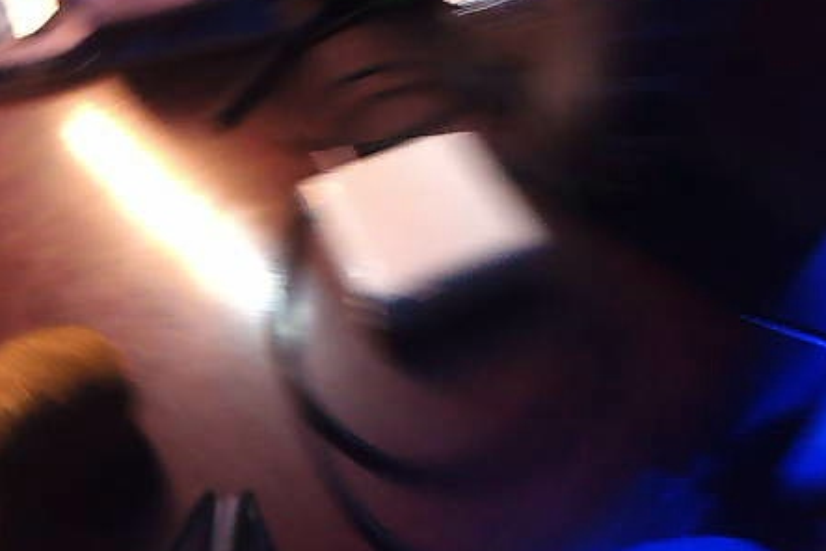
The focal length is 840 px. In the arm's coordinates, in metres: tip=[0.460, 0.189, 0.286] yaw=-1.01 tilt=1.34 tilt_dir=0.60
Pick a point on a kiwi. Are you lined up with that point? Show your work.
Kiwi: pixel (34, 401)
Where the gripper would land if lowered vertically: below the image
Error right in the image ~ -0.115 m
Error up in the image ~ 0.117 m
Image right, in the arm's axes = (cos(yaw), sin(yaw)) = (cos(-1.01), sin(-1.01)) = (0.532, -0.847)
Image up, in the arm's axes = (-sin(yaw), cos(yaw)) = (0.847, 0.532)
Move = error right * image right + error up * image up = -0.115 * (0.532, -0.847) + 0.117 * (0.847, 0.532) = (0.038, 0.160) m
New position = tip + move = (0.460, 0.189) + (0.038, 0.160) = (0.498, 0.349) m
Length of the move = sqrt(0.038**2 + 0.160**2) = 0.164 m
Lined up (within 0.02 m)? 0.164 >= 0.02, so no
